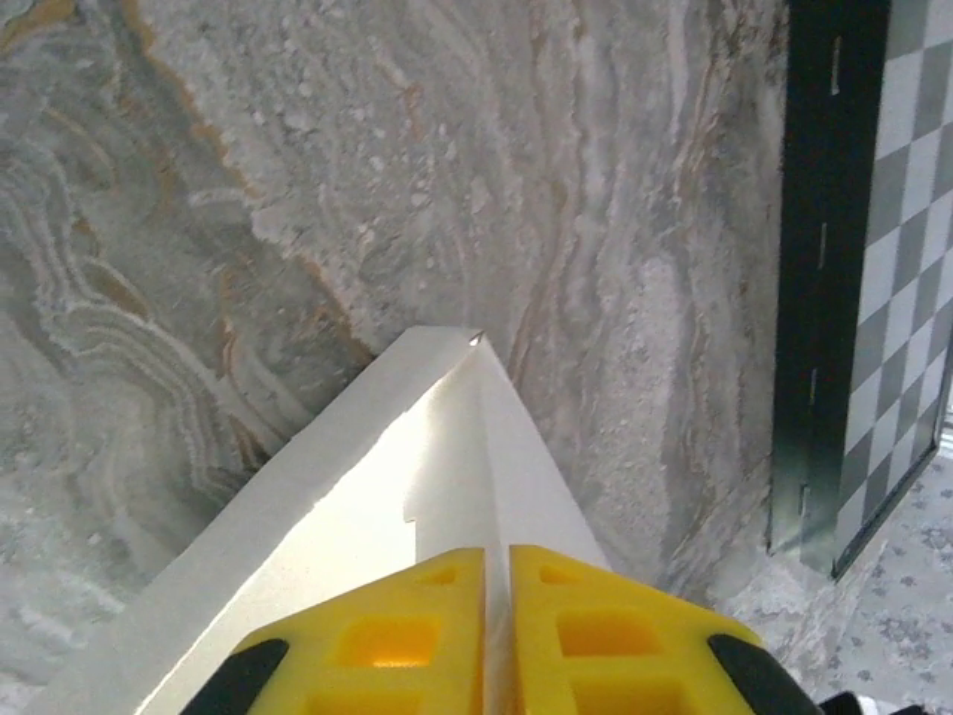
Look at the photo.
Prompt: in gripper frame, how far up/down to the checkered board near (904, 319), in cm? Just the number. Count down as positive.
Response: 5.0

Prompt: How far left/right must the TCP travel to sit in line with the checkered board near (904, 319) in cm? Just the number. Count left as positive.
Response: -23.5

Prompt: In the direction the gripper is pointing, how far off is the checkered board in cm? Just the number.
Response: 24.1

